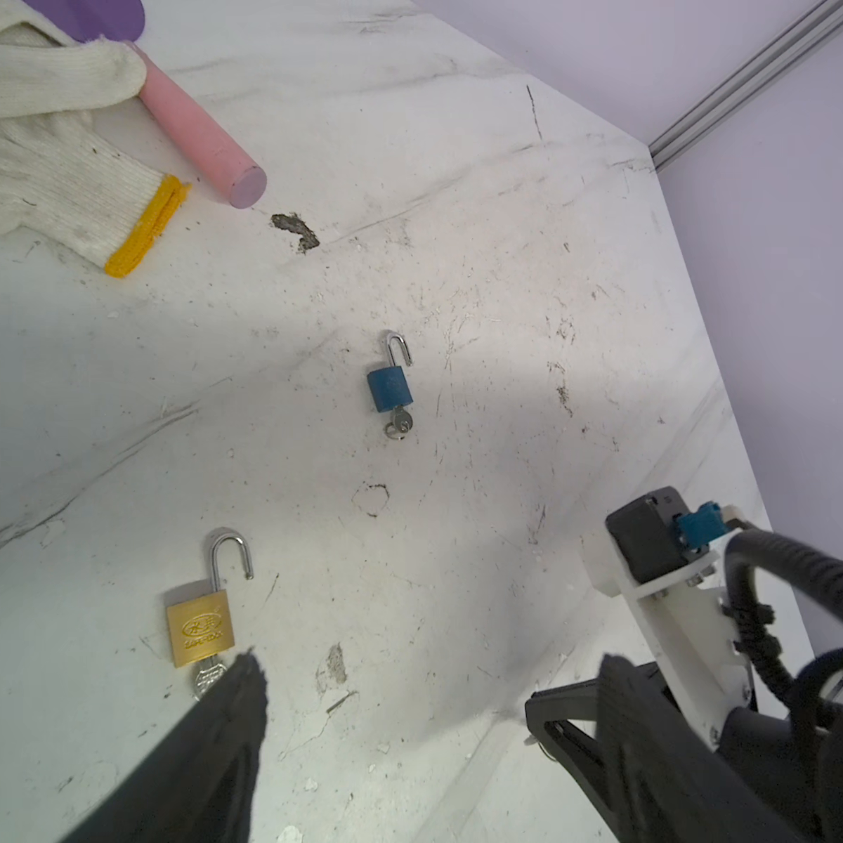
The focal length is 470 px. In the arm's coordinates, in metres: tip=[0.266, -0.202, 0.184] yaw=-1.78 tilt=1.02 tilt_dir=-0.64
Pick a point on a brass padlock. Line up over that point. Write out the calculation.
Brass padlock: pixel (201, 627)
Going straight down, the gripper lands at: (227, 665)
Error right in the picture ≈ -0.015 m
Error up in the picture ≈ 0.014 m
Picture right, in the arm's axes = (cos(yaw), sin(yaw)) = (cos(-1.78), sin(-1.78)) = (-0.208, -0.978)
Picture up, in the arm's axes = (-sin(yaw), cos(yaw)) = (0.978, -0.208)
Move = error right × picture right + error up × picture up = -0.015 × (-0.208, -0.978) + 0.014 × (0.978, -0.208) = (0.017, 0.012) m
Target = tip + move = (0.266, -0.202) + (0.017, 0.012) = (0.283, -0.190) m
Length of the move = √(0.017² + 0.012²) = 0.021 m
Lined up to begin with (within 0.02 m)? 0.021 ≥ 0.02, so no
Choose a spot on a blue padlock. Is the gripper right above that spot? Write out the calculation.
Blue padlock: pixel (388, 387)
Going straight down, the gripper lands at: (227, 665)
Error right in the picture ≈ 0.070 m
Error up in the picture ≈ 0.148 m
Picture right, in the arm's axes = (cos(yaw), sin(yaw)) = (cos(-1.78), sin(-1.78)) = (-0.208, -0.978)
Picture up, in the arm's axes = (-sin(yaw), cos(yaw)) = (0.978, -0.208)
Move = error right × picture right + error up × picture up = 0.070 × (-0.208, -0.978) + 0.148 × (0.978, -0.208) = (0.130, -0.099) m
Target = tip + move = (0.266, -0.202) + (0.130, -0.099) = (0.396, -0.301) m
Length of the move = √(0.130² + (-0.099)²) = 0.163 m
Lined up (within 0.02 m)? 0.163 ≥ 0.02, so no
